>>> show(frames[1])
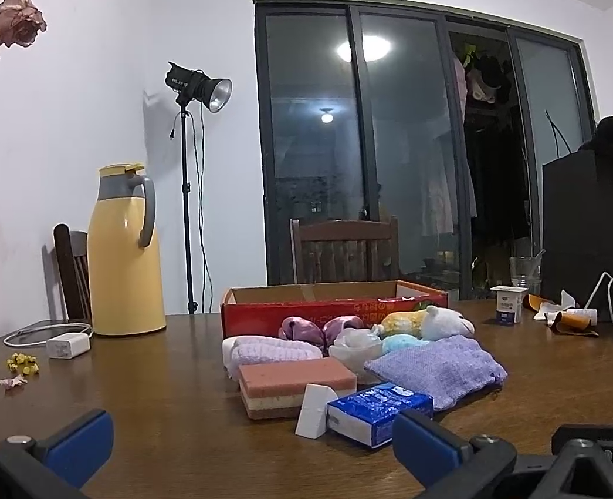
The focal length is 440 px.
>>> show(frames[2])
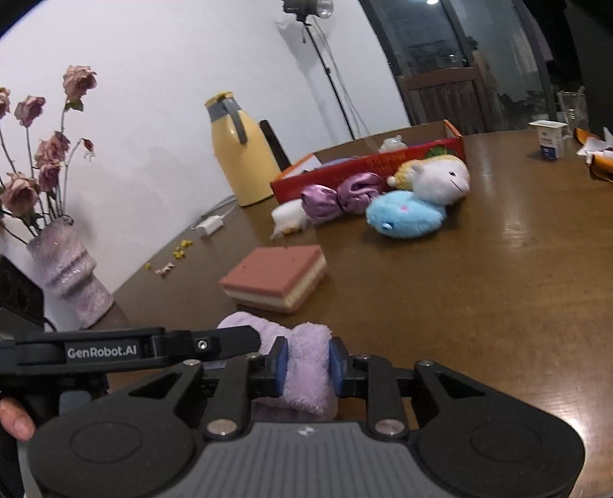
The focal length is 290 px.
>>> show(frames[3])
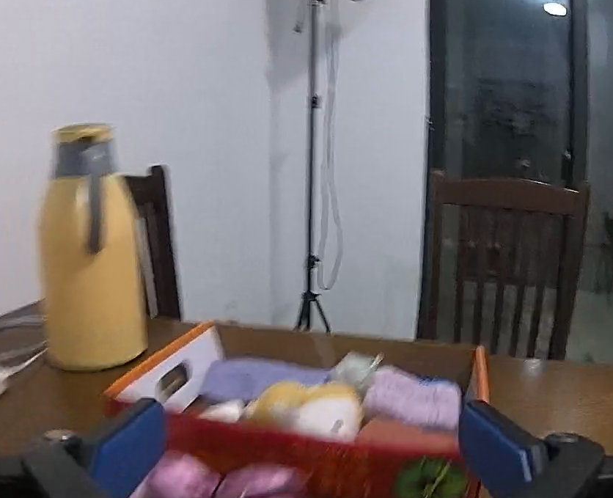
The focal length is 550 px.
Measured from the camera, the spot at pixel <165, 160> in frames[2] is 0.801 meters away.
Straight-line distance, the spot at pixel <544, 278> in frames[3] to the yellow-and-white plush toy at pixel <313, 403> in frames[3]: 1.078 meters.
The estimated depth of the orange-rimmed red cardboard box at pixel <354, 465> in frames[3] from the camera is 0.393 meters.
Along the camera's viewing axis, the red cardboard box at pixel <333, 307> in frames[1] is 0.597 meters out.
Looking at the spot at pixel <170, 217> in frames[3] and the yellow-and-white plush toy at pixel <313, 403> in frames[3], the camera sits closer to the yellow-and-white plush toy at pixel <313, 403> in frames[3].
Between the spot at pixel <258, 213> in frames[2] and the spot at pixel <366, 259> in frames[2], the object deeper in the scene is the spot at pixel <258, 213> in frames[2].
